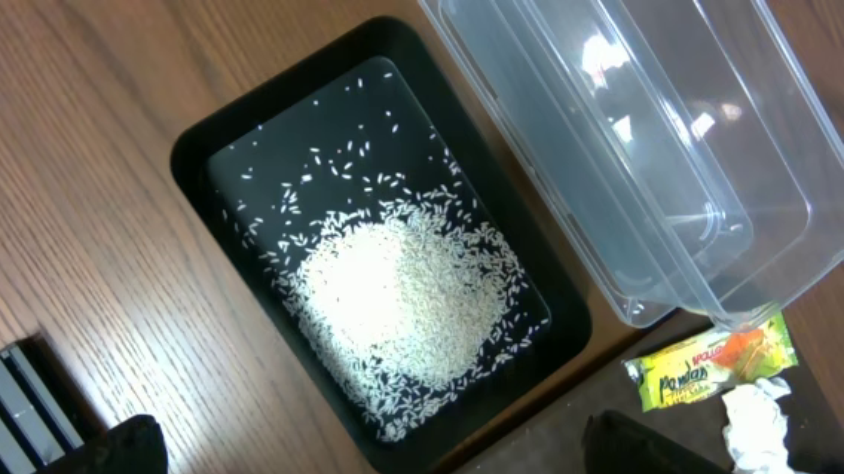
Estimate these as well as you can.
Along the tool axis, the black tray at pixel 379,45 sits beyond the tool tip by 12.4 inches.
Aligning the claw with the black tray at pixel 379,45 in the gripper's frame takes 0.2 inches right and 2.5 inches up.
